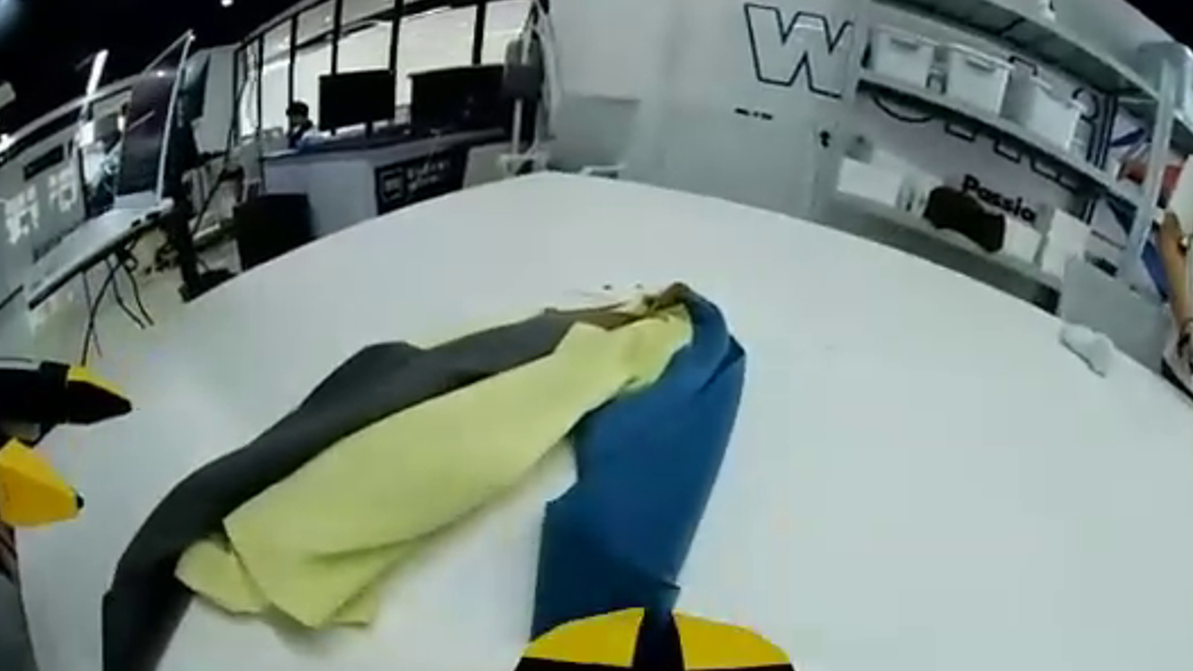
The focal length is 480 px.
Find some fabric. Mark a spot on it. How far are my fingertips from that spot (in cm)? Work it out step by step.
Where the fingertips would meet: at (675, 592), depth ≈ 12.8 cm
Fabric: at (620, 529), depth ≈ 22.5 cm
Ahead = object depth − fingertip depth = 22.5 − 12.8 = 9.7 cm
Right of the fingertips ≈ -1.8 cm
Down from the fingertips ≈ 0.8 cm
Straight-line distance = √(ahead² + right² + down²) = √(9.7² + (-1.8)² + 0.8²) = 9.9 cm
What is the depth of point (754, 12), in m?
1.835
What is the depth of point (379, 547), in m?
0.187
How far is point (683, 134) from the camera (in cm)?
117.5
